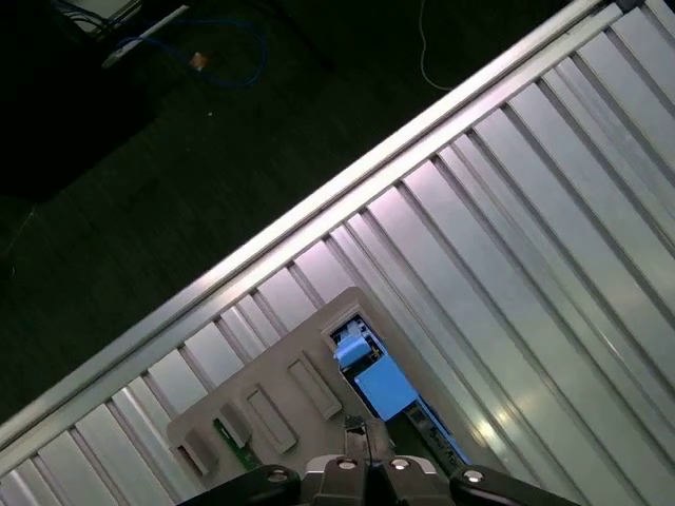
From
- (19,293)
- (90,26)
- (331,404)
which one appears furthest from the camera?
(19,293)

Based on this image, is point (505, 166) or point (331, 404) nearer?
point (331, 404)

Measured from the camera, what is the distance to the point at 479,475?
3.98 inches

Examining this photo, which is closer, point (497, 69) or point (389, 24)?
point (497, 69)

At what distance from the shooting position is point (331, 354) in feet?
1.15

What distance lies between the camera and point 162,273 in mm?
1177

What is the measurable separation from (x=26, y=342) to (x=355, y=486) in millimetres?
1413

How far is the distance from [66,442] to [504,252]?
415 millimetres

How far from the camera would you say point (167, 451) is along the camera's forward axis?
0.36 metres

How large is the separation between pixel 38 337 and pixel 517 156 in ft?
4.38

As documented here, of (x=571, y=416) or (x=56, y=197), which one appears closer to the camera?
(x=571, y=416)

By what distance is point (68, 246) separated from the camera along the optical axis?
1.19 m

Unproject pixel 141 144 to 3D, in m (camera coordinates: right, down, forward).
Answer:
(-0.568, -0.329, 1.202)

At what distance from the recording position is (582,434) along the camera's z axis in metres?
0.36

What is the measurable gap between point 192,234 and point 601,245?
3.423ft

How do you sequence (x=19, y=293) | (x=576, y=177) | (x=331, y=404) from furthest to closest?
(x=19, y=293) → (x=576, y=177) → (x=331, y=404)

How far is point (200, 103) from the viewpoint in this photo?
1210 millimetres

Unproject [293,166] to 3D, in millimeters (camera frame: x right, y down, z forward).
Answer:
(-126, -263, 1191)

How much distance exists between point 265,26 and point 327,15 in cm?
18.7

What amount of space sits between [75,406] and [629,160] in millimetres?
533

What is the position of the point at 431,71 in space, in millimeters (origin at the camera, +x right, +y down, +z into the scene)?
(274, -545, 1206)

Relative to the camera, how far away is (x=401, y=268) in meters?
0.37

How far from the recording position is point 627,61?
36.9cm
